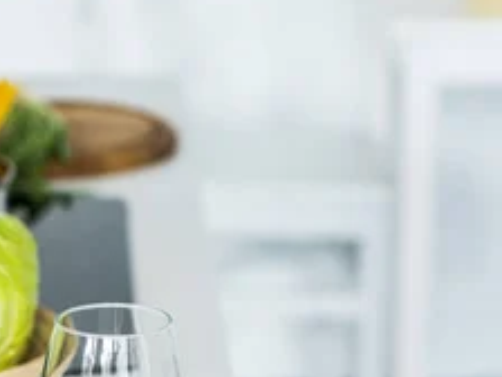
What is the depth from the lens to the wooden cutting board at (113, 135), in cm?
324.4
